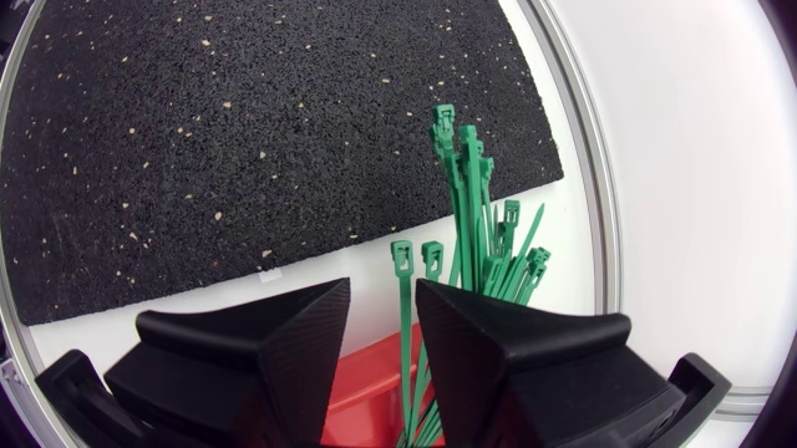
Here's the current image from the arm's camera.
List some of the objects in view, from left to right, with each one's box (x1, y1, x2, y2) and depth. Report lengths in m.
1. red plastic bin: [321, 324, 421, 447], 0.183 m
2. green cable tie: [407, 342, 428, 442], 0.136 m
3. green cable tie: [474, 210, 487, 291], 0.124 m
4. green cable tie: [479, 158, 494, 255], 0.121 m
5. green cable tie: [481, 255, 502, 295], 0.122 m
6. green cable tie: [502, 200, 521, 256], 0.129 m

